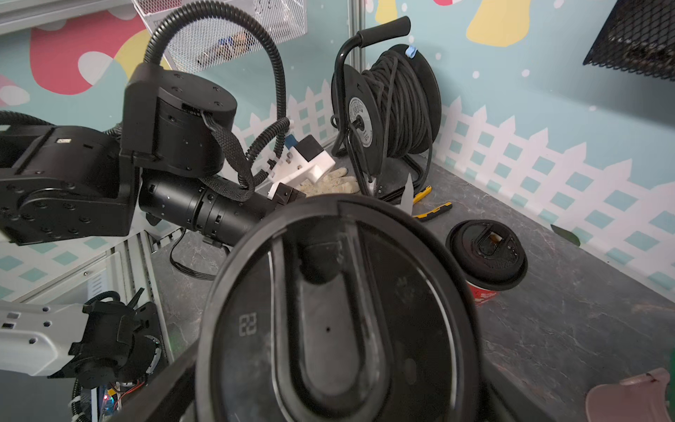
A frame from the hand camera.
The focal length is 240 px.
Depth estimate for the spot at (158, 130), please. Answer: Approx. 17.1 cm.
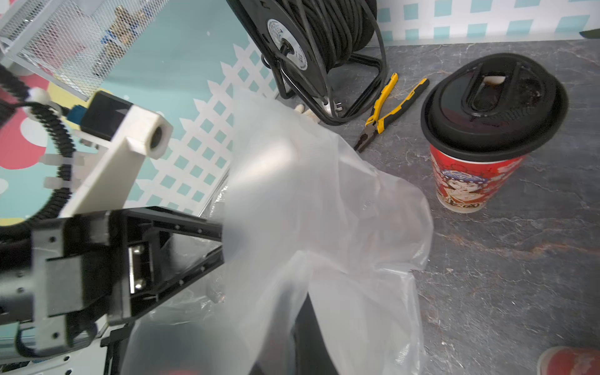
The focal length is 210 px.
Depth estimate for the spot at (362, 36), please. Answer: Approx. 40.4 cm.
